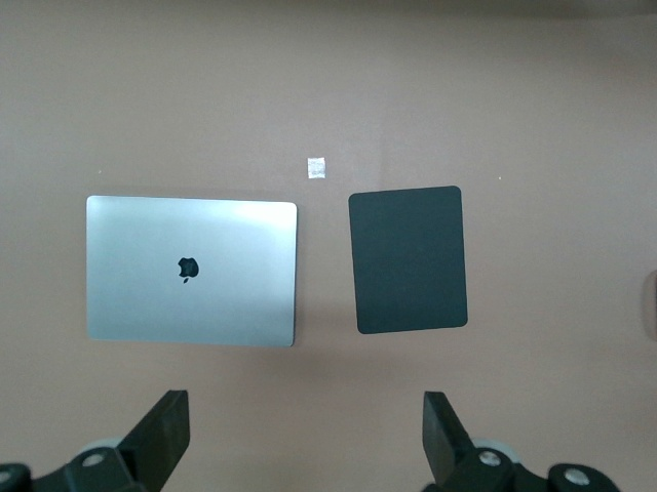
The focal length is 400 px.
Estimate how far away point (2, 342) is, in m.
0.594
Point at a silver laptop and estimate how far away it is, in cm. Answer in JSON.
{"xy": [188, 271], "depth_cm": 57.2}
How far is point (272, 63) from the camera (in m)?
0.562
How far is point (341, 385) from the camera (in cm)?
59.6
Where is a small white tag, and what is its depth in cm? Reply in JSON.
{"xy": [315, 163], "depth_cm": 57.2}
